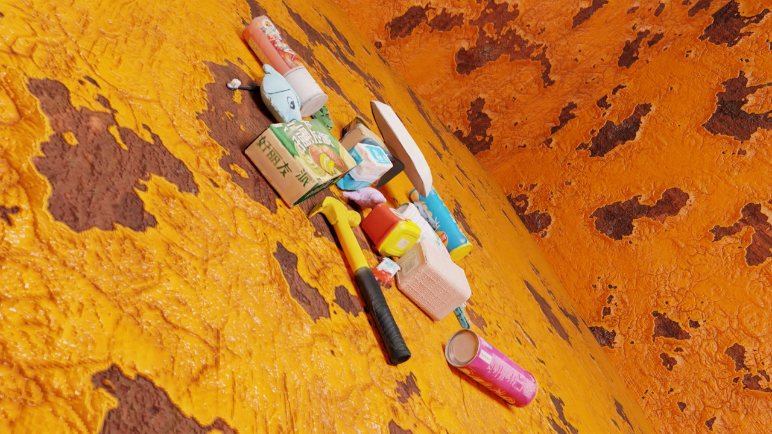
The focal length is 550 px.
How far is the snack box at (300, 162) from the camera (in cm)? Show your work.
Opposite edges: (271, 124), (325, 189)
Actual size across the view ≈ 13.9 cm
Size in pixels = √((325 − 271)² + (189 − 124)²) = 85 px
Distance from the camera = focal length × actual size ÷ size in pixels = 550 × 13.9 ÷ 85 = 89.9 cm
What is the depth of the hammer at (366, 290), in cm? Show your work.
Opposite edges: (323, 200), (411, 356)
Actual size across the view ≈ 27.2 cm
Size in pixels = √((411 − 323)² + (356 − 200)²) = 179 px
Distance from the camera = focal length × actual size ÷ size in pixels = 550 × 27.2 ÷ 179 = 83.6 cm
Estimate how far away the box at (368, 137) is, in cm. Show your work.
Opposite edges: (348, 123), (391, 179)
Actual size across the view ≈ 15.4 cm
Size in pixels = √((391 − 348)² + (179 − 123)²) = 71 px
Distance from the camera = focal length × actual size ÷ size in pixels = 550 × 15.4 ÷ 71 = 119.3 cm
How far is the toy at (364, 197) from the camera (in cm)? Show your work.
Opposite edges: (342, 193), (386, 200)
Actual size across the view ≈ 8.6 cm
Size in pixels = √((386 − 342)² + (200 − 193)²) = 45 px
Distance from the camera = focal length × actual size ÷ size in pixels = 550 × 8.6 ÷ 45 = 105.1 cm
